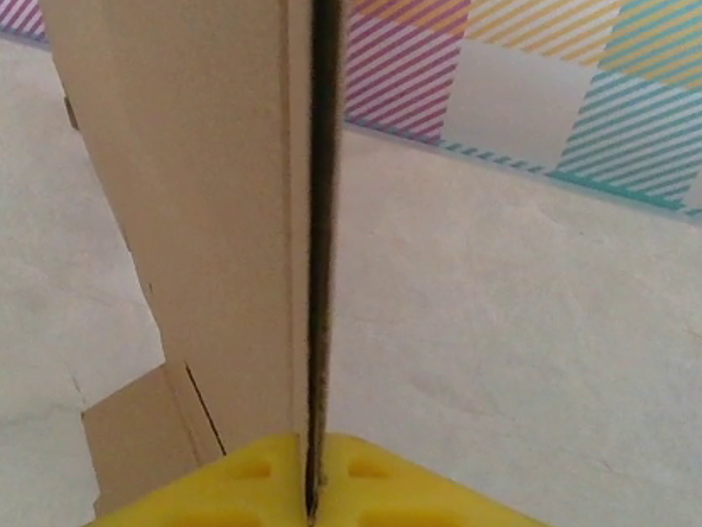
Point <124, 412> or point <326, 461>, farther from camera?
point <124, 412>

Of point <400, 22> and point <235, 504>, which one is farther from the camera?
point <400, 22>

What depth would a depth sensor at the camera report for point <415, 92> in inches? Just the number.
19.2

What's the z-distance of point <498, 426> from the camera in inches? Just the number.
13.9

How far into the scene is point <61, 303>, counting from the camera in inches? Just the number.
14.9

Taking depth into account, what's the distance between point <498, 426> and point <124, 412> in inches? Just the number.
7.6

